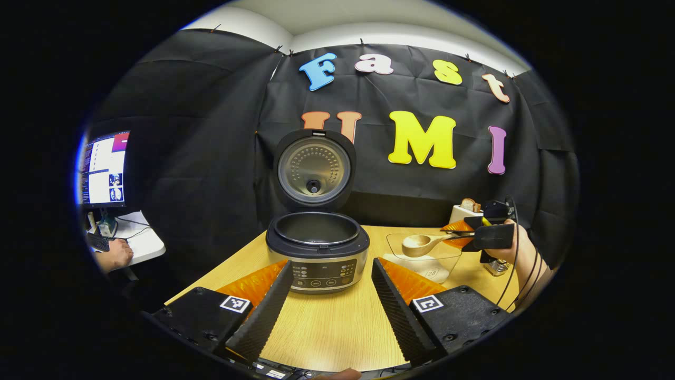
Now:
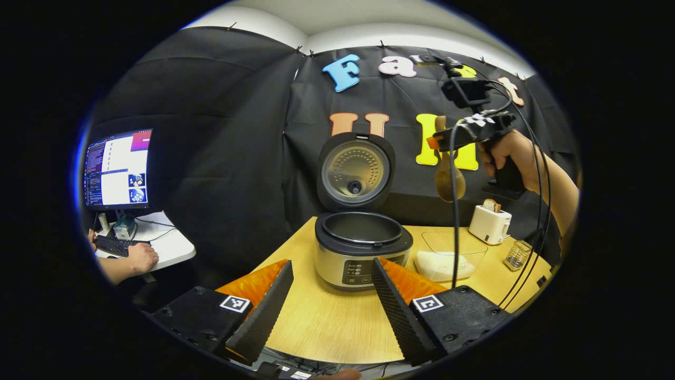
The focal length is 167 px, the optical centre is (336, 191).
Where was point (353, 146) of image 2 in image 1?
[310, 143]
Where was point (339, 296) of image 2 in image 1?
[294, 298]
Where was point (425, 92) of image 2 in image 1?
[400, 89]
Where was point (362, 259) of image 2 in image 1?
[311, 261]
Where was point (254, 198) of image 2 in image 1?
[226, 198]
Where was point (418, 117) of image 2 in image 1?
[392, 114]
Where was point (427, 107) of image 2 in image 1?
[402, 105]
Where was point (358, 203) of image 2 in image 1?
[318, 202]
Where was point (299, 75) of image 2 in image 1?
[276, 74]
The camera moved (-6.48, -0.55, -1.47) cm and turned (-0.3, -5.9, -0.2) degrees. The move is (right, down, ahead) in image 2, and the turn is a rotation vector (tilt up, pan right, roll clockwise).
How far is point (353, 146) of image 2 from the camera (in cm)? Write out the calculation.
Same point in image 1: (310, 143)
Lens distortion: too large to triangulate
Estimated depth ~ 40.2 cm
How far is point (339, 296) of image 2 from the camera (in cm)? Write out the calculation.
Same point in image 1: (294, 298)
Lens distortion: too large to triangulate
Estimated depth ~ 27.8 cm
